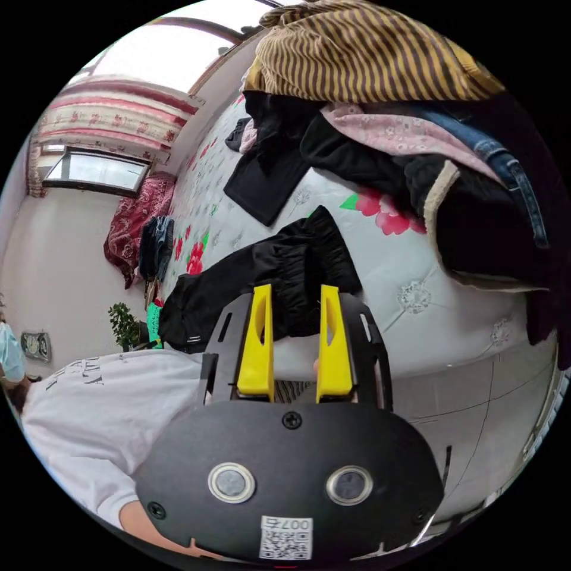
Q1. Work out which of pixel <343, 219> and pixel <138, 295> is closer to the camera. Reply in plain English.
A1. That would be pixel <343, 219>.

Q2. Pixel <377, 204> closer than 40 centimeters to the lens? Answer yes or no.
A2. Yes.

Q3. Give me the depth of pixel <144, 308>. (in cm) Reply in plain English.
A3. 149.3 centimeters from the camera.

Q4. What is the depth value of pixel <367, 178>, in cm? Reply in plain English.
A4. 17.3 centimeters or so.

